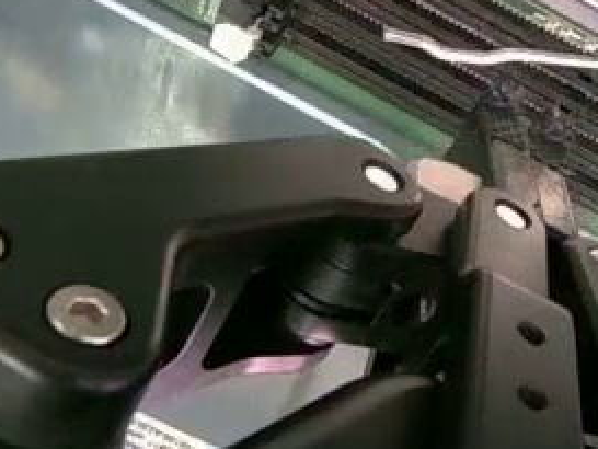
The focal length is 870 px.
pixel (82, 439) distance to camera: 2.9 in
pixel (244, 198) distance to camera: 3.8 in
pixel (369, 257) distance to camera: 4.2 in
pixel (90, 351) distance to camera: 2.8 in
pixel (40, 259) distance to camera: 3.1 in
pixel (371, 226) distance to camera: 4.3 in
